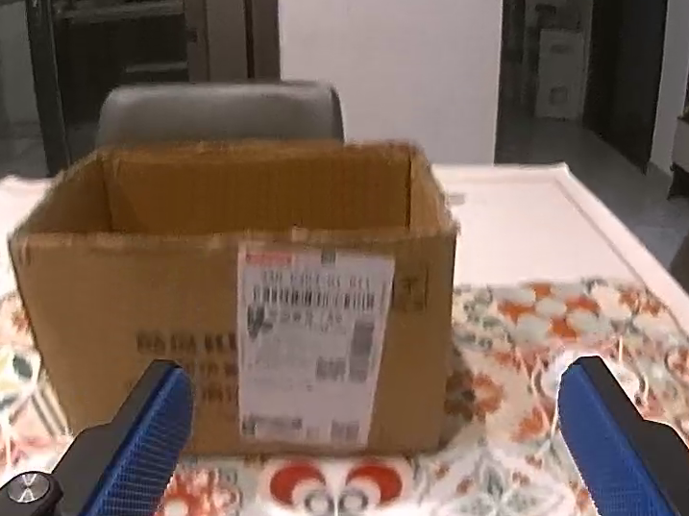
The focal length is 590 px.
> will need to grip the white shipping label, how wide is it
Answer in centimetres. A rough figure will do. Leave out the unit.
7
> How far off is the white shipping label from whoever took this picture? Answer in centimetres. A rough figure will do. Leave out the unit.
28
